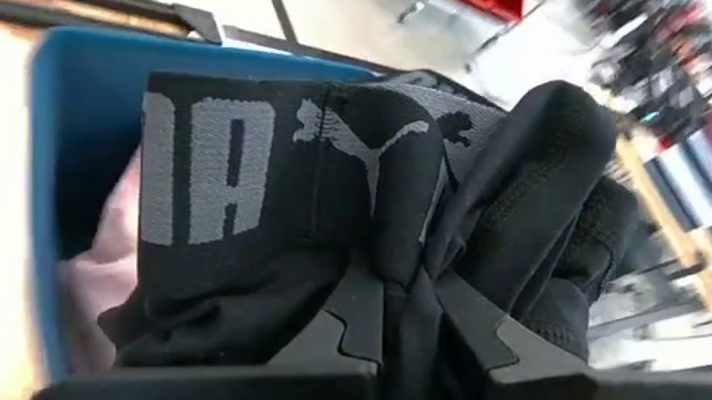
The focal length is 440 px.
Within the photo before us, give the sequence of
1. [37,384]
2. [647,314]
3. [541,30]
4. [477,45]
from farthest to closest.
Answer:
1. [541,30]
2. [477,45]
3. [647,314]
4. [37,384]

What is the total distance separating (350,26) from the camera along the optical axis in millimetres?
2417

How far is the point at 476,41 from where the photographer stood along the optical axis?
3.567 m

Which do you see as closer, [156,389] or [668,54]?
[156,389]

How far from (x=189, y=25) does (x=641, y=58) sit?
14.736ft

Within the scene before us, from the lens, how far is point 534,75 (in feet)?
12.670

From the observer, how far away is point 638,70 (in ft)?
12.981

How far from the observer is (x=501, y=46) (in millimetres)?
3815

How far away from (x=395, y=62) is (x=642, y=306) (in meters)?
1.937

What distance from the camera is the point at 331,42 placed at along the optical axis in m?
2.234

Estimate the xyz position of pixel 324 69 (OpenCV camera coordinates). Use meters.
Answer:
(-0.026, -0.109, 0.366)

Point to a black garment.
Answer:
(331,199)

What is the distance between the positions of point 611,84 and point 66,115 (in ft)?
15.481

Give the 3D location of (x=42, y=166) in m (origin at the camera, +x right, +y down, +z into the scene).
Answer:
(-0.144, -0.015, 0.200)

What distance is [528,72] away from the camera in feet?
12.939

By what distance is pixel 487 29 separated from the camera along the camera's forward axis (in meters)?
3.712

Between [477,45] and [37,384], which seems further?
[477,45]

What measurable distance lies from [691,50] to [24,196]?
4788mm
